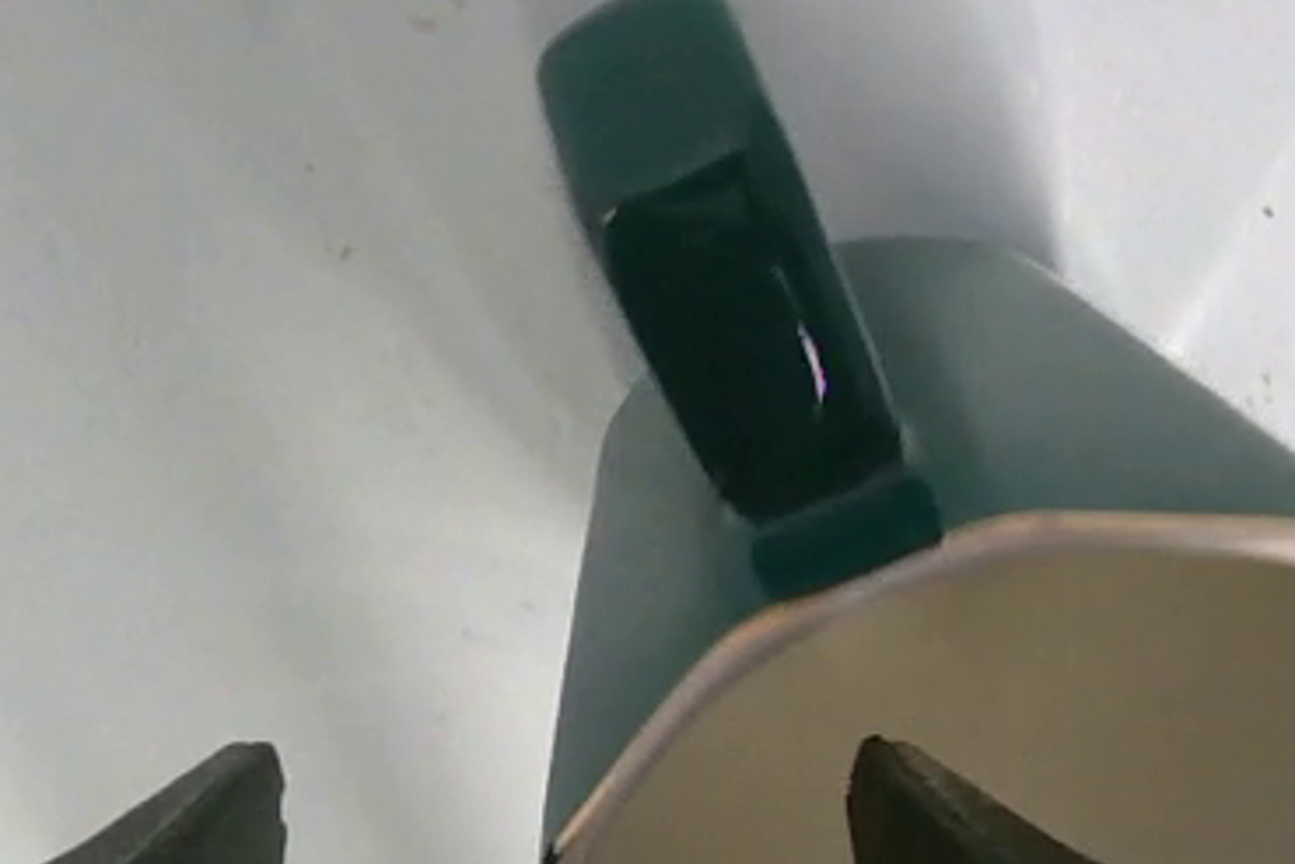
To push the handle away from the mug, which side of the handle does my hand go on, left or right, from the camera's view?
right
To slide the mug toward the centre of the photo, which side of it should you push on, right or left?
right
